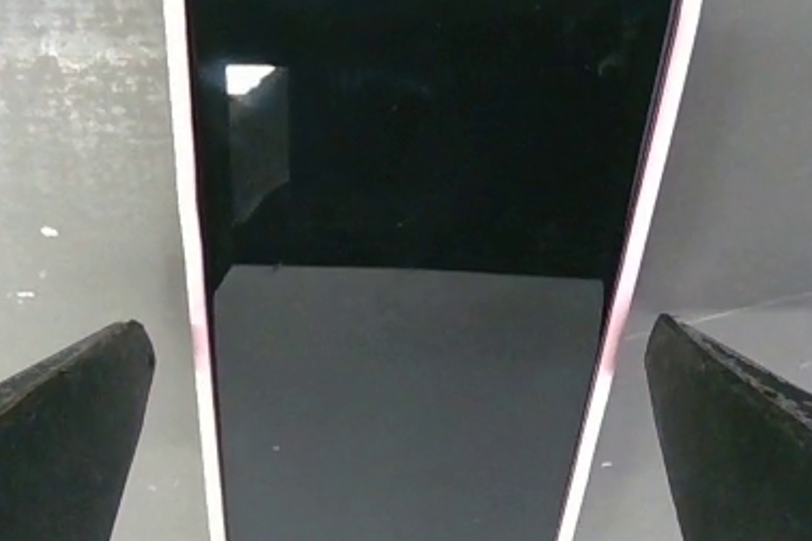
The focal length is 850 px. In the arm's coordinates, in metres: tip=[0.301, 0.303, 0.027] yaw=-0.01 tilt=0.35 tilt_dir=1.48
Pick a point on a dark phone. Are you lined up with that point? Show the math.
Dark phone: at (426, 80)
Going straight down, the gripper lands at: (397, 337)
Offset right in the image ≈ 0.005 m
Offset up in the image ≈ 0.048 m
Image right, in the arm's axes = (cos(yaw), sin(yaw)) = (cos(-0.01), sin(-0.01)) = (1.000, -0.010)
Image up, in the arm's axes = (-sin(yaw), cos(yaw)) = (0.010, 1.000)
Move = offset right * image right + offset up * image up = 0.005 * (1.000, -0.010) + 0.048 * (0.010, 1.000) = (0.005, 0.048) m
New position = tip + move = (0.301, 0.303) + (0.005, 0.048) = (0.306, 0.351) m
Distance to move = sqrt(0.005^2 + 0.048^2) = 0.048 m
Lined up (within 0.02 m)? 0.048 >= 0.02, so no
